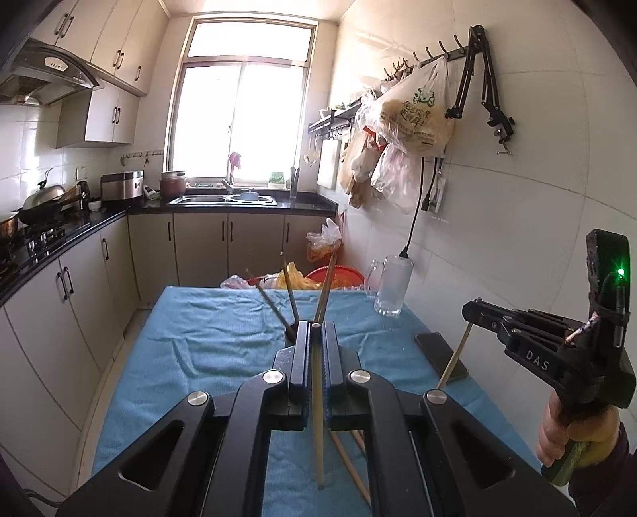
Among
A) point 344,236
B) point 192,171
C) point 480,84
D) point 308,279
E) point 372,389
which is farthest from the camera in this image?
point 192,171

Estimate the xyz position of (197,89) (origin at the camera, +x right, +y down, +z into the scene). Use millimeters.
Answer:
(-1038, -1528, 1537)

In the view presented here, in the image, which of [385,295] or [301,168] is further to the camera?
[301,168]

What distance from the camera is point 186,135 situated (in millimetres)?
1680

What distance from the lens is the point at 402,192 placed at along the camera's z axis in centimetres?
80.8

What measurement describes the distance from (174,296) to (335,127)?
1.48 m

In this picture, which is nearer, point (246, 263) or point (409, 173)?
point (409, 173)

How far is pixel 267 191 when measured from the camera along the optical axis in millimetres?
1961

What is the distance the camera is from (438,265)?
724 mm

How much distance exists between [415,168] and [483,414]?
76.9 cm

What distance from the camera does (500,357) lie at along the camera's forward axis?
0.46 meters

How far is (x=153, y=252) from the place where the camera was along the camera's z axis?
1.39m

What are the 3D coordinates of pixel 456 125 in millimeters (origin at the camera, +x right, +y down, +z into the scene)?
(433, -433, 580)

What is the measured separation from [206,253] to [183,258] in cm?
17.1

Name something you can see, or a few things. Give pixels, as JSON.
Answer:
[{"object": "light wooden chopstick", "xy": [317, 418]}, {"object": "cup", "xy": [290, 332]}]

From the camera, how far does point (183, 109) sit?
157.7cm

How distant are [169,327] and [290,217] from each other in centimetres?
118.8

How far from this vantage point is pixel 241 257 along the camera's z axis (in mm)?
1577
